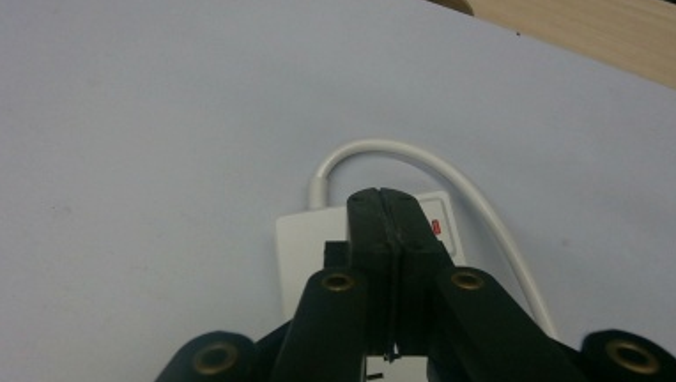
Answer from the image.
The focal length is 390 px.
Query: Can you see a power strip? True or false?
Result: True.
Query: Tell me how far into the scene the surface at (475, 59) sits, measured from the camera. (Unit: centimetres) Tell me briefly.
Result: The camera sees the surface at (475, 59) at a depth of 23.4cm.
Query: depth of the surface at (225, 244)
(Unit: centimetres) Tell me briefly.
Result: In camera coordinates, the surface at (225, 244) has a depth of 19.9cm.
